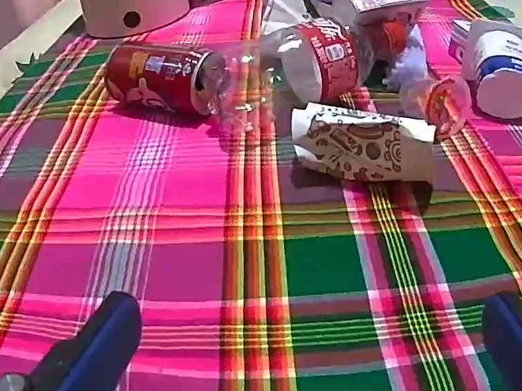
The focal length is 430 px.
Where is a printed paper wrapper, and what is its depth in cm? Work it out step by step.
Location: (364, 151)
Opposite edges: (292, 136), (435, 157)
Size in pixels = sqrt((435 - 292)**2 + (157 - 136)**2) = 145 px
Real size ~ 7.5 cm
Depth = focal length * real size / size in pixels = 430 * 7.5 / 145 = 22.2 cm
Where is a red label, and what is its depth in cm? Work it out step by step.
Location: (334, 58)
Opposite edges: (319, 18), (343, 93)
Size in pixels = sqrt((343 - 319)**2 + (93 - 18)**2) = 79 px
Real size ~ 5.4 cm
Depth = focal length * real size / size in pixels = 430 * 5.4 / 79 = 29.4 cm
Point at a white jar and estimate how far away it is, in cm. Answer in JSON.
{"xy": [503, 63], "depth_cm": 27.4}
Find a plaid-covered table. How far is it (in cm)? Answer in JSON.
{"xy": [247, 251], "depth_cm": 20.4}
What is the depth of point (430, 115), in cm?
26.3
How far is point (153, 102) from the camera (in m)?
0.29
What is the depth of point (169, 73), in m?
0.27
